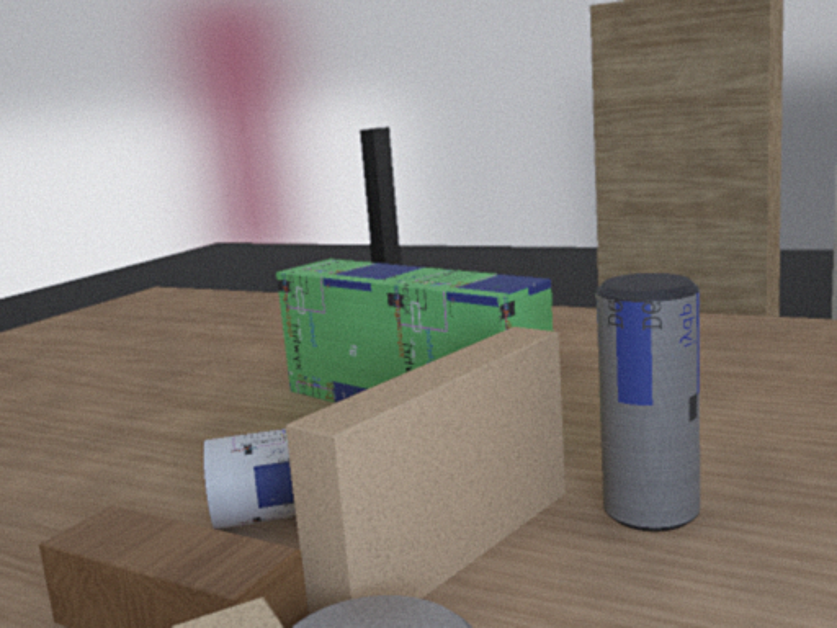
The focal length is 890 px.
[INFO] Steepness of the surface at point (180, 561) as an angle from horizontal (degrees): 0
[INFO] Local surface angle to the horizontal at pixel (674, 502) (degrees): 90
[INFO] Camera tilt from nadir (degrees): 76
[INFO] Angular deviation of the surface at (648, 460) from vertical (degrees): 0
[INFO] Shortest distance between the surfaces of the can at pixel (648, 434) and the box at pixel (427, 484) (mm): 27
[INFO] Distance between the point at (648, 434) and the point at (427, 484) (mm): 123
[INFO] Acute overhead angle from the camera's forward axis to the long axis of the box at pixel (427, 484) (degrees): 41
